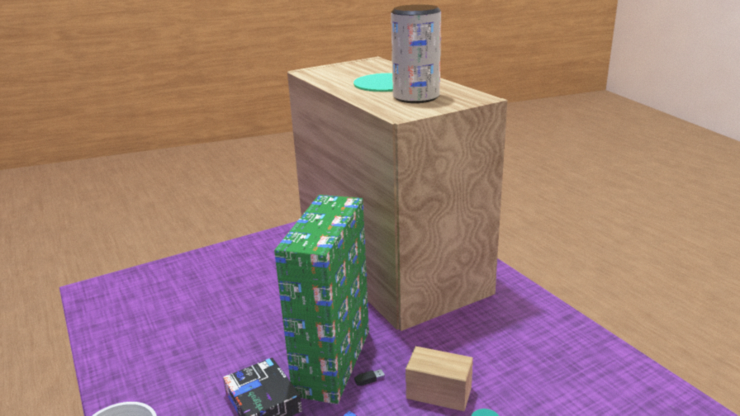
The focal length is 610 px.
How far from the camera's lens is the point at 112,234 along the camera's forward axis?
2.607m

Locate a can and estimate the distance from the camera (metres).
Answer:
[415,53], 0.800 metres

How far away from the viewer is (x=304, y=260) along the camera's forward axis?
0.681 m

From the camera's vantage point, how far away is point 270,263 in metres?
1.080

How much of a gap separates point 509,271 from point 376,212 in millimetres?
301

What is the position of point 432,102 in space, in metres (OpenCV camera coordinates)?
(0.085, -0.144, 0.835)

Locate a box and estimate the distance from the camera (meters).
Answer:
[324,295], 0.695 meters

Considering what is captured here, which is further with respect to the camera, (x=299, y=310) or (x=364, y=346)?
(x=364, y=346)

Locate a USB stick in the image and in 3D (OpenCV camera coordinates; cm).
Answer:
(368, 377), at (-0.2, 22.1, 79.3)

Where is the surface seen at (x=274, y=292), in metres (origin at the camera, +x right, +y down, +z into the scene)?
(-0.156, 0.139, 0.998)

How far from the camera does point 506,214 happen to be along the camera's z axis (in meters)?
2.636

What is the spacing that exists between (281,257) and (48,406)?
137.1 cm

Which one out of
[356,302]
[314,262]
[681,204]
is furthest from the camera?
[681,204]

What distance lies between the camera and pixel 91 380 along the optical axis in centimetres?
82.2

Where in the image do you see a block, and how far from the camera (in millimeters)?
[438, 378], 737 millimeters

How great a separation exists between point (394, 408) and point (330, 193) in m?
0.371

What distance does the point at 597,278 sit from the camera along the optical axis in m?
2.161

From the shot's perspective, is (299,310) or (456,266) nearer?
(299,310)

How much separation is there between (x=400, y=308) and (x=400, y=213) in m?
0.152

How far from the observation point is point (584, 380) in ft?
2.583

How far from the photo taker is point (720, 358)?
176.4 centimetres
